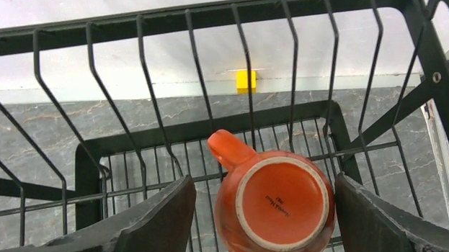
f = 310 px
- With scissors working down from the picture's top, which of the small yellow block @ (240, 81) or the orange mug do they reach first?
- the small yellow block
- Under the convention that brightness falls off with distance from the lens in a depth image, which object shows up more dimly, the orange mug or the small yellow block @ (240, 81)?
- the small yellow block
- Would a stick that only spans the distance from the camera to the small yellow block @ (240, 81) be long enough to touch the orange mug from the camera?
- yes
